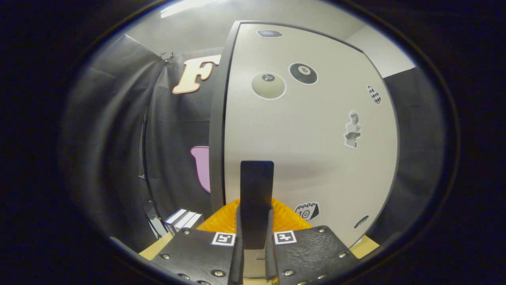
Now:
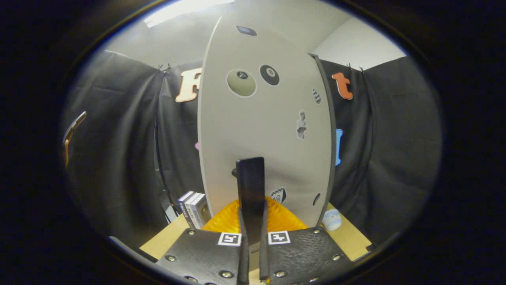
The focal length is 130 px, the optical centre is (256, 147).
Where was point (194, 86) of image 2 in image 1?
[198, 76]
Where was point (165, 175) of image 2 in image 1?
[151, 184]
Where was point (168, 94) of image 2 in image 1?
[165, 84]
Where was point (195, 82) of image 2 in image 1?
[200, 72]
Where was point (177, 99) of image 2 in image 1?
[174, 91]
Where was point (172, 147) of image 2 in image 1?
[161, 150]
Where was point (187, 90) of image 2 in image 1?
[189, 80]
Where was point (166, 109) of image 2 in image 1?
[160, 103]
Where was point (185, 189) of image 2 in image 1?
[176, 203]
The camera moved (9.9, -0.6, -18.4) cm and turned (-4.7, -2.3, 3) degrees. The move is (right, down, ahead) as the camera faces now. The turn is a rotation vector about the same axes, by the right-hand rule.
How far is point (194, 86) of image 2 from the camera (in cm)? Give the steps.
Match in image 1: (198, 76)
Lens distortion: too large to triangulate
Depth ≈ 77.4 cm
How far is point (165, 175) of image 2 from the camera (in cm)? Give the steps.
Match in image 1: (151, 184)
Lens distortion: too large to triangulate
Depth ≈ 80.0 cm
